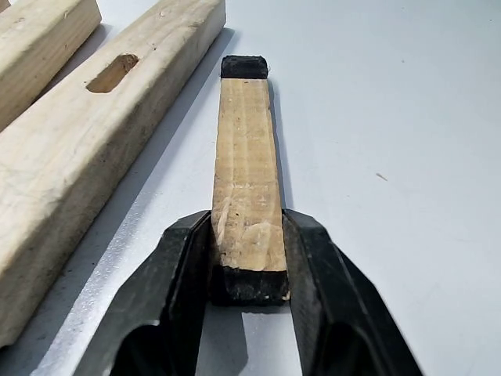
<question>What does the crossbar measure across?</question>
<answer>Approx. 2.9 cm</answer>
